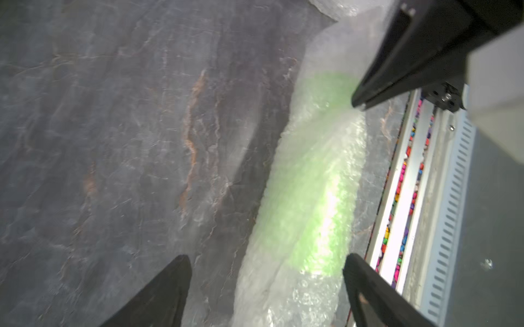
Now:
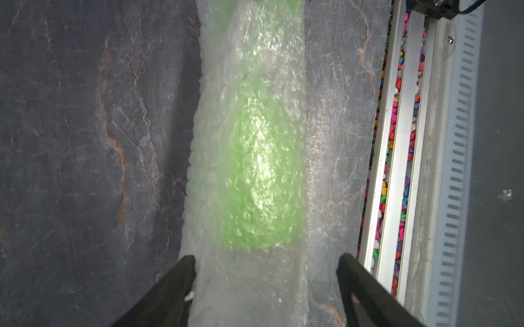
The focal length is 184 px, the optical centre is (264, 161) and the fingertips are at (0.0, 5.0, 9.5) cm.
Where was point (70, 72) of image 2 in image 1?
[173, 87]
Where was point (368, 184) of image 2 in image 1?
[374, 226]
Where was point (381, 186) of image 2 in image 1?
[385, 230]
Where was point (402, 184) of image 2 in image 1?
[402, 233]
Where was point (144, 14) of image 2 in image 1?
[233, 59]
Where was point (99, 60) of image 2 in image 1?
[194, 83]
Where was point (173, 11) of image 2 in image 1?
[253, 62]
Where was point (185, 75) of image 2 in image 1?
[252, 107]
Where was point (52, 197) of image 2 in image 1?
[136, 174]
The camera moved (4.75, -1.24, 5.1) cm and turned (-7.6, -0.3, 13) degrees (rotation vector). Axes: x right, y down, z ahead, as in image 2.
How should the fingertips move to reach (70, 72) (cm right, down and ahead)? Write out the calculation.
In image 1: (173, 87)
Lens distortion: small
Without the rotation = (173, 87) rotated by (7.6, 0.3, -13) degrees = (151, 82)
Shift in x = 151 - 70 = 81 px
Pixels from centre = 151 - 264 = -113 px
Depth = (focal length · move right - pixels from centre · move ahead) / shift = (184 · 4.75 - (-113) · 5.1) / 81 = (874 - (-576.3)) / 81 = 1450.3 / 81 = 17.9 cm
Right of the camera ≈ -18.9 cm
Down from the camera ≈ -8.1 cm
Offset = (right, down, depth) - fingertips = (-18.9, -8.1, 17.9) - (0.0, 5.0, 9.5) = (-18.9, -13.1, 8.4) cm
Between the fingers? no
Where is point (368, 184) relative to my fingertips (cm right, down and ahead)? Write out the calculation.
In image 1: (374, 226)
Lens distortion: small
Without the rotation = (374, 226) rotated by (7.6, 0.3, -13) degrees = (381, 175)
Shift in x = 381 - 368 = 13 px
Pixels from centre = 381 - 264 = 117 px
Depth = (focal length · move right - pixels from centre · move ahead) / shift = (184 · 4.75 - 117 · 5.1) / 13 = (874 - 596.7) / 13 = 277.3 / 13 = 21.3 cm
Right of the camera ≈ 12.0 cm
Down from the camera ≈ 2.5 cm
Offset = (right, down, depth) - fingertips = (12.0, 2.5, 21.3) - (0.0, 5.0, 9.5) = (12.0, -2.5, 11.8) cm
Between the fingers? no
